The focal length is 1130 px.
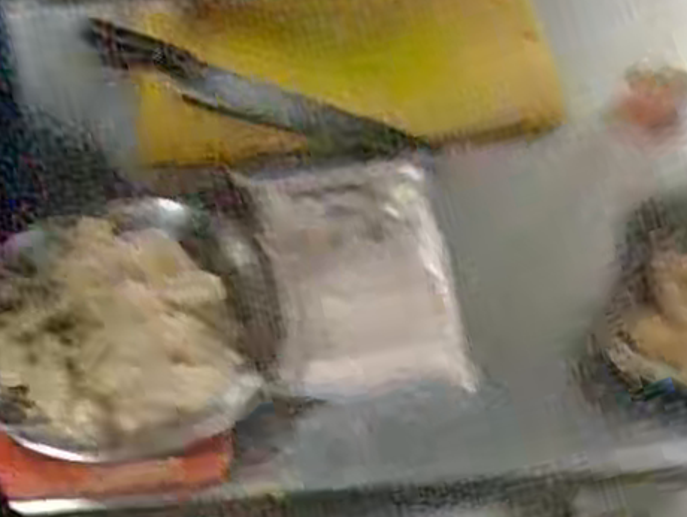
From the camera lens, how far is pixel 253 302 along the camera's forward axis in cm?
74.4

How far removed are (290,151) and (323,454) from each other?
1.111 feet

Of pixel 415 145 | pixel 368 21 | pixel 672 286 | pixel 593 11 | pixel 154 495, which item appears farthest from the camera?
pixel 593 11

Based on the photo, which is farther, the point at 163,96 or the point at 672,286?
the point at 163,96

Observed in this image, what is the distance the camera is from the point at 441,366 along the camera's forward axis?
0.77 metres

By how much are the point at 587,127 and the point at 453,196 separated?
130mm

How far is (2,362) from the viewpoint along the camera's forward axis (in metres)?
0.74

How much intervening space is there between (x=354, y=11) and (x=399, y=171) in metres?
0.25

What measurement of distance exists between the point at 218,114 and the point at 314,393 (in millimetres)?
332

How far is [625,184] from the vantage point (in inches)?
38.73

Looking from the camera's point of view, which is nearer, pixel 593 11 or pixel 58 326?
pixel 58 326

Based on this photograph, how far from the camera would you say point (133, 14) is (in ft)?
3.45

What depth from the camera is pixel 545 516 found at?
1.25m

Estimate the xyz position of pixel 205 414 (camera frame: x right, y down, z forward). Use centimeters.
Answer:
(-8.9, 10.1, 72.5)

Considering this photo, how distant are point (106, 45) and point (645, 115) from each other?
0.47 m

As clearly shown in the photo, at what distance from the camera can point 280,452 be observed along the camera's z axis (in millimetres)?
714

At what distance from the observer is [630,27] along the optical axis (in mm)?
1463

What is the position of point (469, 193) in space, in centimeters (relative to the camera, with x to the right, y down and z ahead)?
(11.3, -5.8, 103.2)

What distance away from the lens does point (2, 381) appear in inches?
28.80

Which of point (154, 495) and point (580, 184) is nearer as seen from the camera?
point (154, 495)

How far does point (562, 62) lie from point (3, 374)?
101.4 centimetres

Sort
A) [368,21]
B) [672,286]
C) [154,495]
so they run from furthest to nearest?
[368,21] → [672,286] → [154,495]

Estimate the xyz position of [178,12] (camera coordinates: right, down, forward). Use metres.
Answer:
(-0.157, -0.233, 1.094)
